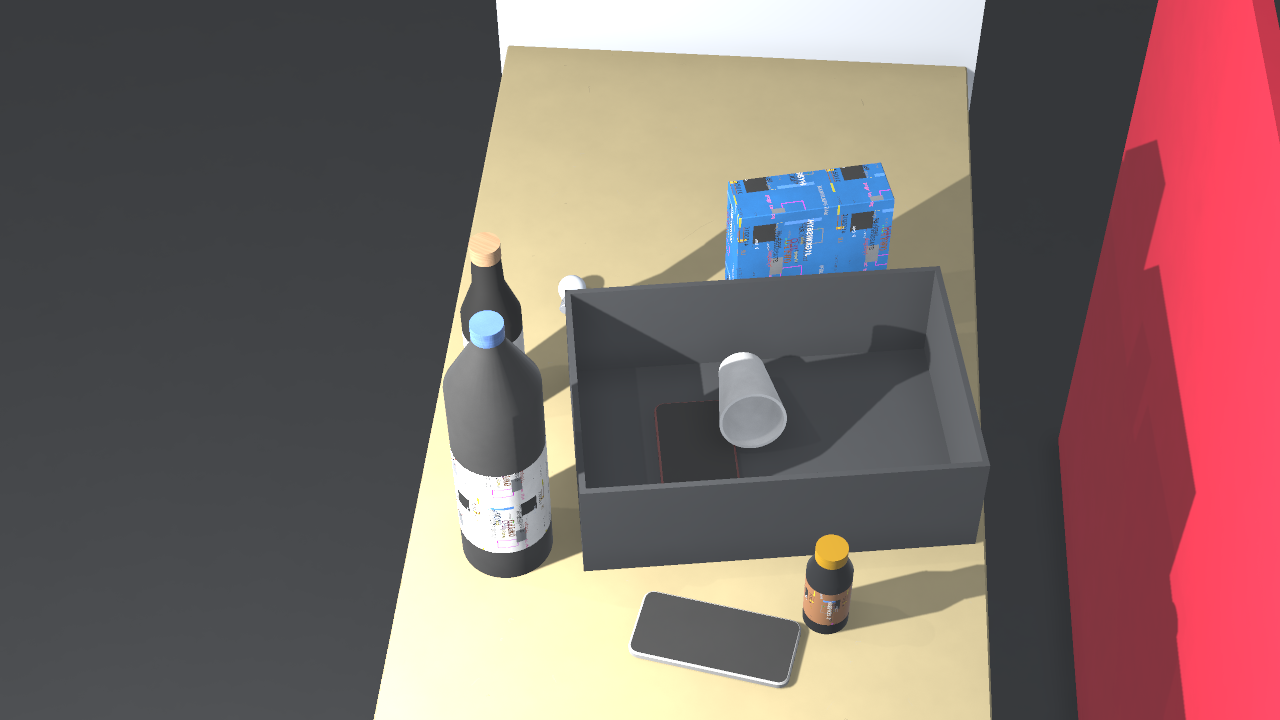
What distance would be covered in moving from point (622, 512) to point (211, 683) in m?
1.029

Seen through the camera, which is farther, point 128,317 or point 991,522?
point 128,317

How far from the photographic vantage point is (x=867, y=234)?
200.3 centimetres

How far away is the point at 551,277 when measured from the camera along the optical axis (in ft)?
7.182

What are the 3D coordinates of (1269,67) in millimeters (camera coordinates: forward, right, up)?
(1810, 568, 264)

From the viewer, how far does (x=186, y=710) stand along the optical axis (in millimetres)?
2651

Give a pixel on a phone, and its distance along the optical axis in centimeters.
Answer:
(715, 639), 186.2 centimeters

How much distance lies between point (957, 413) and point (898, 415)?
0.101 meters

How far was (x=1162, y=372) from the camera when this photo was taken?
7.218 ft

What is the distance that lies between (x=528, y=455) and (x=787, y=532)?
0.273m

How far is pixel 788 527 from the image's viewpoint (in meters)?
1.900

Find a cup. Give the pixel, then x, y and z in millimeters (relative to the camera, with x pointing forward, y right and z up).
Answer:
(748,402), at (2055, 111, -44)

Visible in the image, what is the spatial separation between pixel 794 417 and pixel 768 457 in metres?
0.060

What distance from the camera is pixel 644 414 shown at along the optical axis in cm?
205.3

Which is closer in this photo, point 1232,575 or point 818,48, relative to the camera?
point 1232,575

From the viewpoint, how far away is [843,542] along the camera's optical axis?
5.953ft

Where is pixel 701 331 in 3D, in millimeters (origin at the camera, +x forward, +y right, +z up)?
(2063, 63, 29)

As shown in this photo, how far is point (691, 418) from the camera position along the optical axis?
2038mm

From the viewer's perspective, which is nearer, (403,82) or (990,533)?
(990,533)
